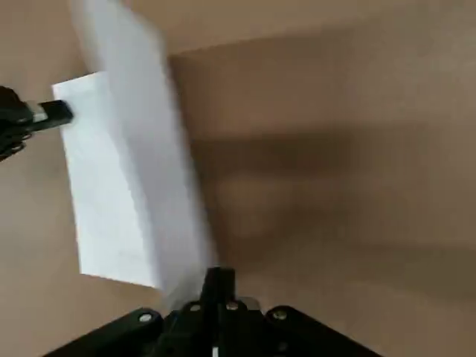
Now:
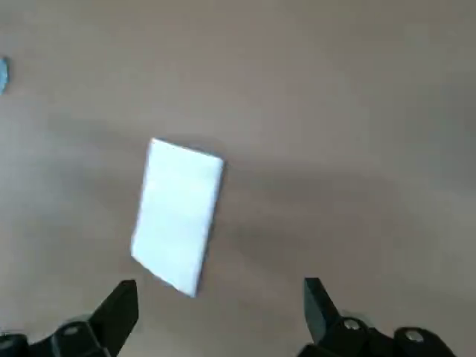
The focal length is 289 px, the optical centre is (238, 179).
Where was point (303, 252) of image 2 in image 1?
[380, 161]
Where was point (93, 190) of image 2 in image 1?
[27, 199]
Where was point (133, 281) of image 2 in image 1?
on the gripper
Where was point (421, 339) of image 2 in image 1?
on the gripper
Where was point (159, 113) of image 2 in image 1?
[57, 36]
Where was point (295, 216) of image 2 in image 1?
[338, 92]
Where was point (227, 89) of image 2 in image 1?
out of view
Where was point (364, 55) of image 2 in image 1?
out of view
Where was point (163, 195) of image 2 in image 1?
[107, 162]
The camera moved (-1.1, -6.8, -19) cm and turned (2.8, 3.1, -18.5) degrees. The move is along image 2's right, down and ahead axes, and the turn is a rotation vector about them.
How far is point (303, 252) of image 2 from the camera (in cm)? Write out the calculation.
In image 1: (380, 161)
Lens distortion: small
Corrected for the turn = (380, 161) rotated by (-2.8, -3.1, 18.5) degrees = (358, 218)
Parallax in x = 358 - 303 = 55 px
Pixels from centre = 358 - 238 = 120 px
Depth = (focal length × move right - pixels from centre × move ahead) / parallax = (289 × (-1.1) - 120 × (-19)) / 55 = (-317.9 - (-2280)) / 55 = 1962.1 / 55 = 35.7 cm
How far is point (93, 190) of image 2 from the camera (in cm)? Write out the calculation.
In image 1: (27, 199)
Lens distortion: small
Corrected for the turn = (27, 199) rotated by (-2.8, -3.1, 18.5) degrees = (5, 141)
Parallax in x = 5 - 93 = -88 px
Pixels from centre = 5 - 238 = -233 px
Depth = (focal length × move right - pixels from centre × move ahead) / parallax = (289 × (-1.1) - (-233) × (-19)) / (-88) = (-317.9 - 4427) / (-88) = -4744.9 / (-88) = 53.9 cm
